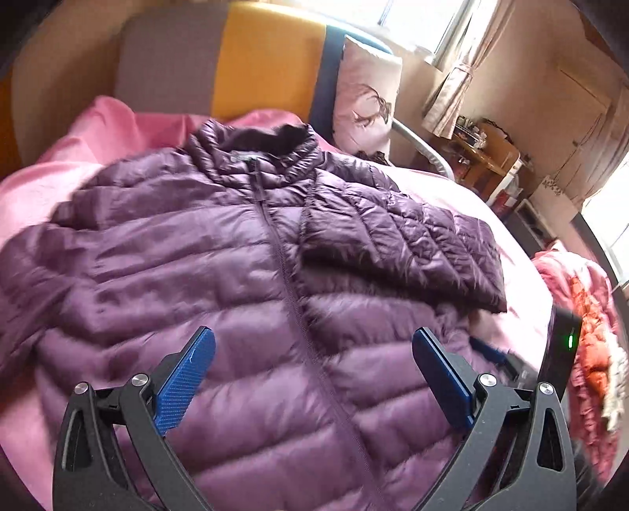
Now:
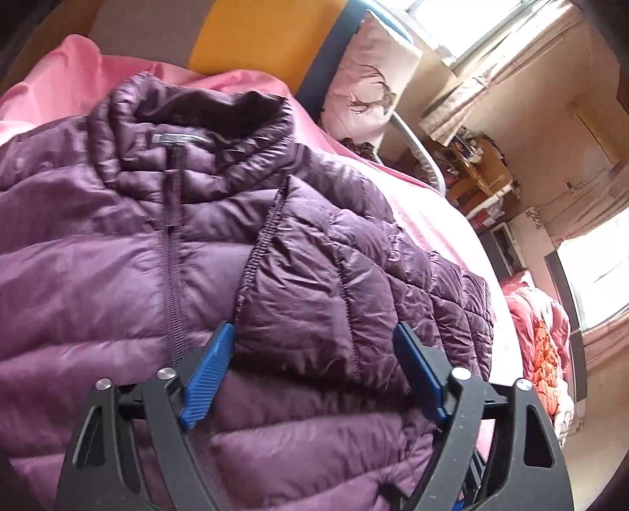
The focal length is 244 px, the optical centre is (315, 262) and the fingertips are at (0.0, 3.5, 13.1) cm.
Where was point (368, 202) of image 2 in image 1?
[376, 179]
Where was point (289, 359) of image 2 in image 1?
[337, 249]
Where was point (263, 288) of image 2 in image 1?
[315, 214]
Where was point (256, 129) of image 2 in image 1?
[295, 147]
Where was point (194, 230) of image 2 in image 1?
[275, 201]
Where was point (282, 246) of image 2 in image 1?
[320, 197]
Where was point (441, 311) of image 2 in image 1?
[436, 233]
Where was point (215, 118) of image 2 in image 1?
[266, 145]
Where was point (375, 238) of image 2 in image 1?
[375, 194]
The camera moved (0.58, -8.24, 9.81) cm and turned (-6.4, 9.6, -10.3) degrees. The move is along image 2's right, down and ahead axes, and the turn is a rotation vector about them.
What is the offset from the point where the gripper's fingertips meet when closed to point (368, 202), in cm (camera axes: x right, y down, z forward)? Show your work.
Match in image 1: (376, 179)
Lens distortion: too large to triangulate
Depth ≈ 21.6 cm
Right of the camera ≈ 4.9 cm
Down from the camera ≈ -5.5 cm
Offset = (right, down, depth) - fingertips = (4.9, -5.5, 21.6) - (0.0, 3.5, 13.1) = (4.9, -9.0, 8.5) cm
If I closed now, would that point be between the fingertips? no
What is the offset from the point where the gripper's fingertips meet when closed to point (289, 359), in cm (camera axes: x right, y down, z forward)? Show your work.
Match in image 1: (337, 249)
Lens distortion: small
With the camera's turn undone = (337, 249) rotated by (6.4, -9.6, 10.3) degrees = (301, 222)
Parallax in y = 222 - 359 = -137 px
Pixels from centre = 222 - 262 = -40 px
Depth = (focal length * move down - pixels from centre * move ahead) / parallax = (244 * (-8.24) - (-40) * 9.81) / (-137) = (-2010.56 - (-392.4)) / (-137) = -1618.16 / (-137) = 11.8 cm
Right of the camera ≈ -1.3 cm
Down from the camera ≈ 5.0 cm
Offset = (right, down, depth) - fingertips = (-1.3, 5.0, 11.8) - (0.0, 3.5, 13.1) = (-1.3, 1.5, -1.3) cm
If I closed now, would that point be between the fingertips? maybe
